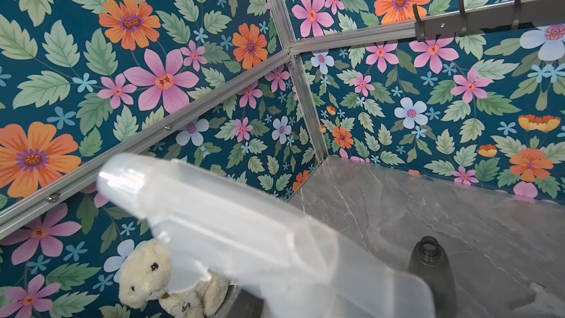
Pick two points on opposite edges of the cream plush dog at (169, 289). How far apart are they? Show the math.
Physical size ≈ 21.7 cm
Opposite edges: (125, 259), (210, 316)
Size in pixels = √((210 - 125)² + (316 - 259)²) = 102 px
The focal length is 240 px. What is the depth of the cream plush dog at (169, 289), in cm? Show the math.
Distance = focal length × physical size / size in pixels = 240 × 21.7 / 102 = 51.1 cm
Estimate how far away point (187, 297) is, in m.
0.534
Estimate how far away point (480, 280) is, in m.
0.451
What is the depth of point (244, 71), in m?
0.686
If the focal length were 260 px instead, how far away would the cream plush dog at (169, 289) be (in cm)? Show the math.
Distance = focal length × physical size / size in pixels = 260 × 21.7 / 102 = 55.3 cm
